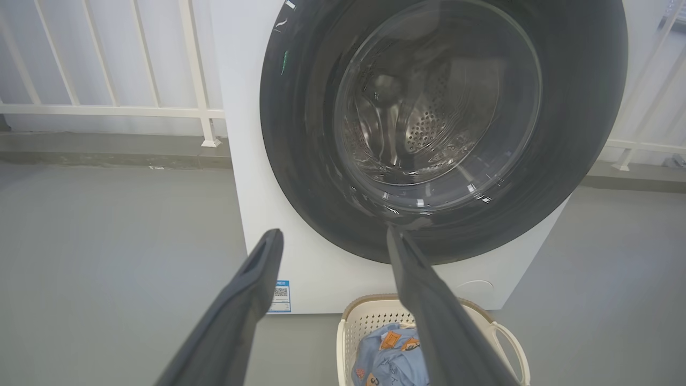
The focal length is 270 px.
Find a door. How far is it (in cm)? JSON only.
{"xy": [300, 177], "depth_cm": 37.6}
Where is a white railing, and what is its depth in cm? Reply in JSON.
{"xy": [107, 110], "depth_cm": 98.8}
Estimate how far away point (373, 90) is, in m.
0.39
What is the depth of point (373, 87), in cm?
38.3
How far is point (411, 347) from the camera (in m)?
0.43
